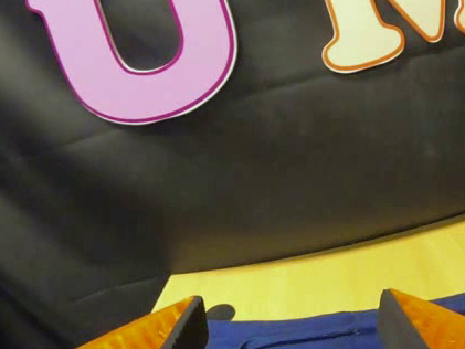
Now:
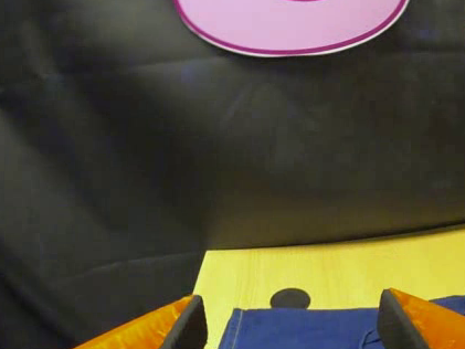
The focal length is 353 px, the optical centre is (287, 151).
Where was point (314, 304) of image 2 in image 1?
[240, 317]
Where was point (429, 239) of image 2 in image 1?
[358, 252]
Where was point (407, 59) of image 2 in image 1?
[261, 98]
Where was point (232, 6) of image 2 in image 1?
[110, 88]
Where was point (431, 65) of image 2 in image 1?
[290, 98]
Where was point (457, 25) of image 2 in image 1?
[308, 52]
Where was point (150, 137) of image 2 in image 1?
[92, 194]
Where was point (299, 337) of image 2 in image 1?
[214, 346]
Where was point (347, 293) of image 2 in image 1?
[272, 307]
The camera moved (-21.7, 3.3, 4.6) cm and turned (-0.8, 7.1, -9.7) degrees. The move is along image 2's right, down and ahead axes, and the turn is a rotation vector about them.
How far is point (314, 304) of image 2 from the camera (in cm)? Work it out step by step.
Match in image 1: (240, 317)
Lens distortion: too large to triangulate
Depth ≈ 42.2 cm
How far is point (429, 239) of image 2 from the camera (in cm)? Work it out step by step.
Match in image 1: (358, 252)
Lens distortion: too large to triangulate
Depth ≈ 53.3 cm
